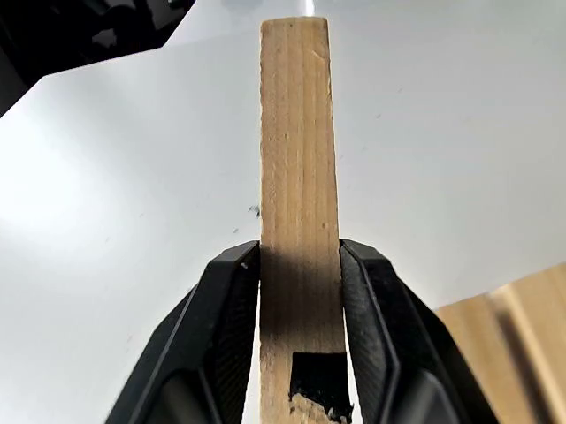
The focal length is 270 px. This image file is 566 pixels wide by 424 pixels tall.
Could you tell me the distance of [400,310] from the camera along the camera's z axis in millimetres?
61

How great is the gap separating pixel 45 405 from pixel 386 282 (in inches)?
8.90

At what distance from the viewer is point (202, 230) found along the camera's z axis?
23.2cm

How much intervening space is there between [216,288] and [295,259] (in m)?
0.033

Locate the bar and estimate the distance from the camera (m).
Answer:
(298, 212), 0.096 m

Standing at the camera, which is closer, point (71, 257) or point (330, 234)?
point (330, 234)

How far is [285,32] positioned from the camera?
0.113 m

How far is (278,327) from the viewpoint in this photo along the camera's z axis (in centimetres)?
8.7

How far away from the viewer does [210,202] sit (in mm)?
250

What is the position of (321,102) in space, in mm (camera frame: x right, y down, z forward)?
(12, -50, 106)

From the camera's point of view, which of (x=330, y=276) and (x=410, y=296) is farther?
(x=330, y=276)

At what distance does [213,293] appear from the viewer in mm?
65

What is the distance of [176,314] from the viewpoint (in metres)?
0.062

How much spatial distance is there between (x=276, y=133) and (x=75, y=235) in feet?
0.821

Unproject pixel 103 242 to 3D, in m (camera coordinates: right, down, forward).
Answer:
(-0.168, 0.012, 0.241)

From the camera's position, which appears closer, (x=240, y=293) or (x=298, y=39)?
(x=240, y=293)

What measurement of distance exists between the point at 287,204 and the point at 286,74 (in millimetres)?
55

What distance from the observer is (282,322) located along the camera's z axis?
8.7cm
